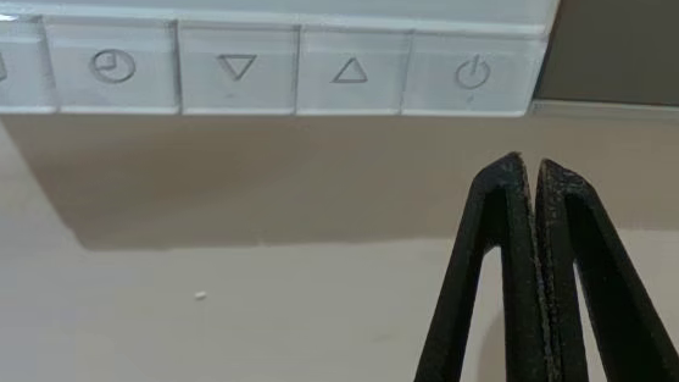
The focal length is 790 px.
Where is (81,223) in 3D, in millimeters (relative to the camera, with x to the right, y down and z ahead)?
(-47, 6, 155)

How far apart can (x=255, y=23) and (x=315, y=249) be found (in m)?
0.063

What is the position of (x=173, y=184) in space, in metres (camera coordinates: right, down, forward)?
(-0.029, -0.001, 0.152)

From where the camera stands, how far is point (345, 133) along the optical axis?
0.484 ft

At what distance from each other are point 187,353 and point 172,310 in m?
0.015

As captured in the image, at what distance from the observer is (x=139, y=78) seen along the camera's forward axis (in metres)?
0.118

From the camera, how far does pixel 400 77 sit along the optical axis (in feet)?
0.402

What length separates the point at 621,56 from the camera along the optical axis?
125mm

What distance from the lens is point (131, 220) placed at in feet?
0.511

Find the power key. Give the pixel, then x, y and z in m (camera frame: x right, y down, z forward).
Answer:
(472, 73), at (0.021, -0.018, 0.123)

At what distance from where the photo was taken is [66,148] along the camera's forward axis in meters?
0.144

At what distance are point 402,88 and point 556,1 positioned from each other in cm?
2.7

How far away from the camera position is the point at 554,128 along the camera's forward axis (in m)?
0.152

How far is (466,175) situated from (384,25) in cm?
5.0

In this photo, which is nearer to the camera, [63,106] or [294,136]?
[63,106]

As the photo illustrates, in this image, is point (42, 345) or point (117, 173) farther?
point (42, 345)

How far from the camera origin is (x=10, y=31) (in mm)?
112

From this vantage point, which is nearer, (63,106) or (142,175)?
(63,106)
